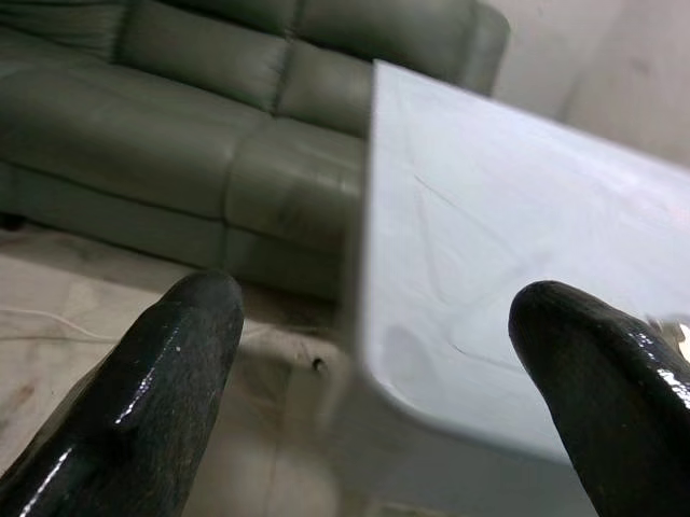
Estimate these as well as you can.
point (229, 334) depth (from camera) = 92 mm
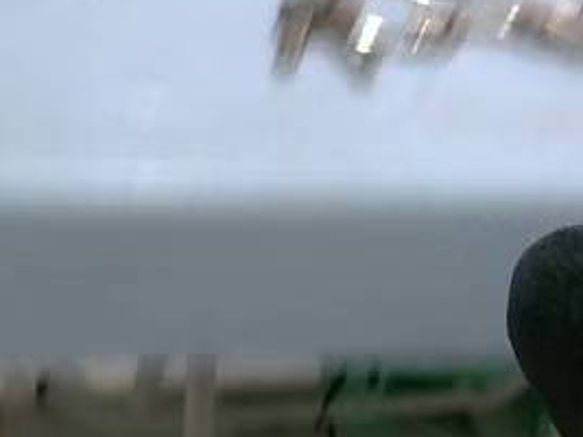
point (407, 127) depth (from camera) = 209 mm
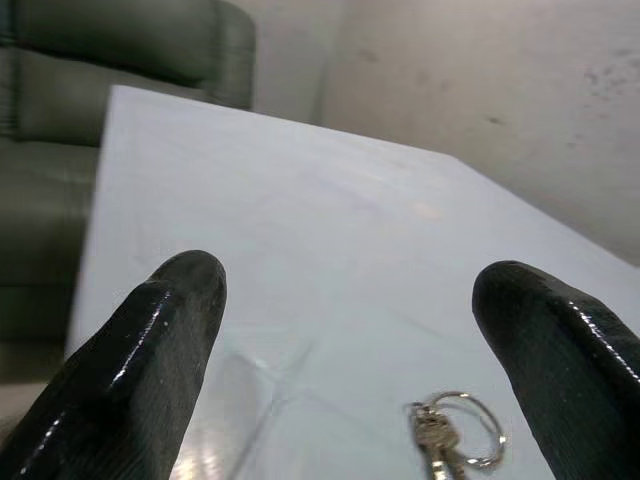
point (357, 275) depth (from camera) = 356 mm
